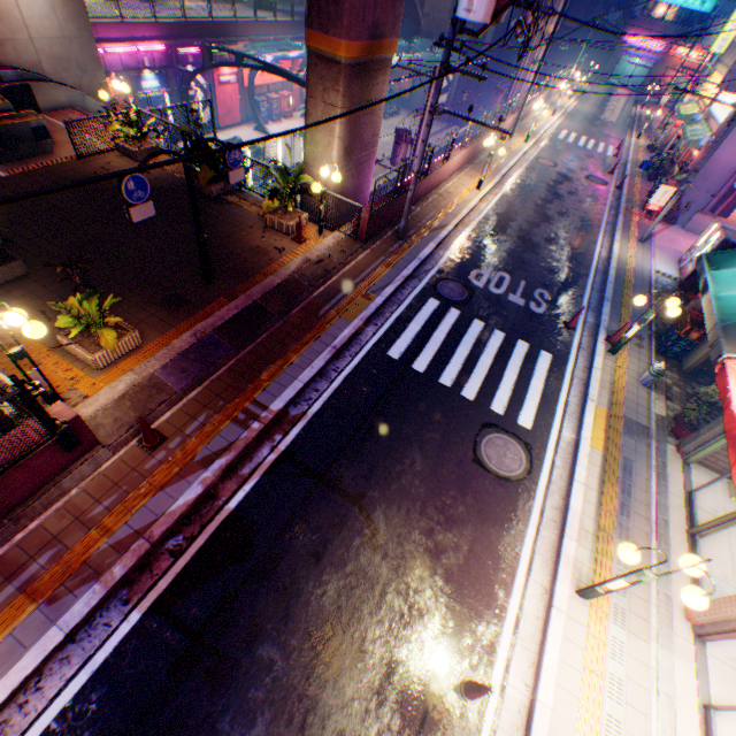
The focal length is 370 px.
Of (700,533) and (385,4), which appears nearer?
(700,533)

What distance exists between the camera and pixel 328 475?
24.4 ft

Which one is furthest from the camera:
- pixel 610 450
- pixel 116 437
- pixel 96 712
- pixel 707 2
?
pixel 707 2

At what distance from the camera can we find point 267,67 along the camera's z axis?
22.8 meters

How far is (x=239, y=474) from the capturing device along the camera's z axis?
7125mm

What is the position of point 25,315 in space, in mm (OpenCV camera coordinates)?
(-5160, -789, 5551)

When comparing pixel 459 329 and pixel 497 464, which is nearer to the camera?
pixel 497 464

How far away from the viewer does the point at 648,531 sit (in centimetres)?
757

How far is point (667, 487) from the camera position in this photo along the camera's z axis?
8.39 metres

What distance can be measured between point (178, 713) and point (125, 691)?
2.56 feet

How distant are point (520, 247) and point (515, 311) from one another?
4543 millimetres

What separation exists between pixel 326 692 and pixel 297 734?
0.55 m

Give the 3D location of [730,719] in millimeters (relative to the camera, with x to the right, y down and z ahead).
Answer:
(5642, 5463, 5723)

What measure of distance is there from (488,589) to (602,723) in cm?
216

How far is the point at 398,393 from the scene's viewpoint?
9109mm

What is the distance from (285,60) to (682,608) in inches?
1506

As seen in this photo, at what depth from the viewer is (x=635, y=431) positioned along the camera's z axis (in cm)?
934

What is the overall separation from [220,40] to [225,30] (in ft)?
3.62

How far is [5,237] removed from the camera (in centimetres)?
984

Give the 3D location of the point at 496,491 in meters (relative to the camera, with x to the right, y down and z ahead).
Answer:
(2.73, 2.63, 7.82)

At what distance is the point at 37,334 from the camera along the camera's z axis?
570 cm

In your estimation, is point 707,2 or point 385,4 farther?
point 707,2

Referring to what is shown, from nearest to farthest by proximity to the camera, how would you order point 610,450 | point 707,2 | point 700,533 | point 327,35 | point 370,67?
point 700,533 → point 610,450 → point 327,35 → point 370,67 → point 707,2
